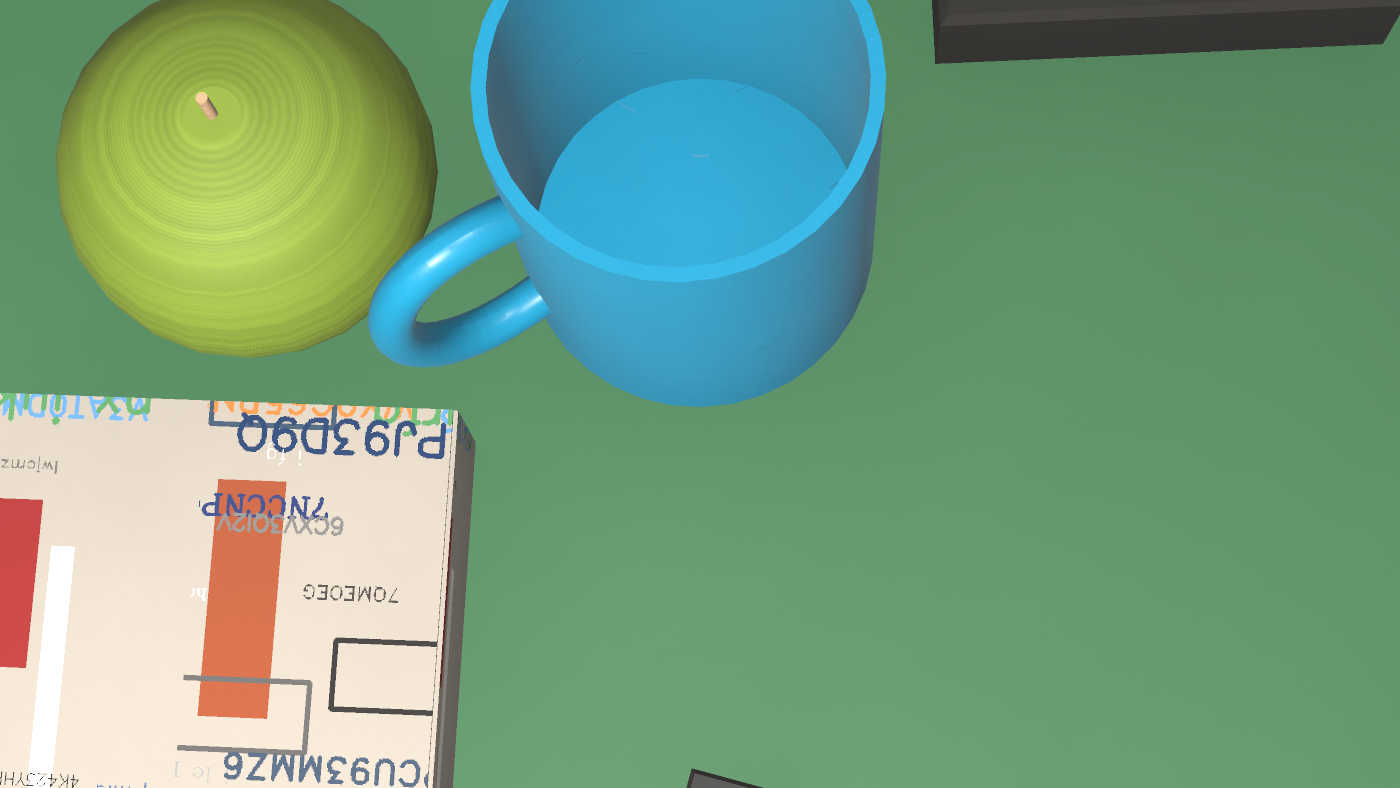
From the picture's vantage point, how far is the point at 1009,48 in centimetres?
64.4

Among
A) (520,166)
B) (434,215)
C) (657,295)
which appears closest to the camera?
(657,295)

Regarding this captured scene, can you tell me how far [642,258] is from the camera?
642 mm

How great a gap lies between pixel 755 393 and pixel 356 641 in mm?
109

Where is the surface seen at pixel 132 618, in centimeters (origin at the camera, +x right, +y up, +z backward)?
(-12.3, -4.9, -59.7)

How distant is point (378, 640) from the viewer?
0.594 m

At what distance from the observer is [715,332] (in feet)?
1.879

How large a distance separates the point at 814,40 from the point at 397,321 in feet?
0.361

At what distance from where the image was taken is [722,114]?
2.131 ft

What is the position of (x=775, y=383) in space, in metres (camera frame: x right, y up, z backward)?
(0.017, 0.002, -0.633)

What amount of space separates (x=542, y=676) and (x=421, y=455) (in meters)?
0.061

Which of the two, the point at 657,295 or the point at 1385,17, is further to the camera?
the point at 1385,17

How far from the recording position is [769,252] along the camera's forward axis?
1.750 feet

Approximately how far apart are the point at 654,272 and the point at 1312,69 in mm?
200

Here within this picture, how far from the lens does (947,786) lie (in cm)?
61.6

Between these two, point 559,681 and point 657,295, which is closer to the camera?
point 657,295

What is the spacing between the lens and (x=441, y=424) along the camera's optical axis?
60.4 cm

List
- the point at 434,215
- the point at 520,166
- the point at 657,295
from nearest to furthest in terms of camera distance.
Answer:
the point at 657,295, the point at 520,166, the point at 434,215

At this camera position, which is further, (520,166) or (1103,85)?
(1103,85)

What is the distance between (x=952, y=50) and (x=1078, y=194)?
0.147 feet

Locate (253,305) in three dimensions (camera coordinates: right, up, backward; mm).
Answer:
(-95, 19, -588)

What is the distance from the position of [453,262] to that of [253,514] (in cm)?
8.7

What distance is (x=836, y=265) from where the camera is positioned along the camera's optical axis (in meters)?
0.574
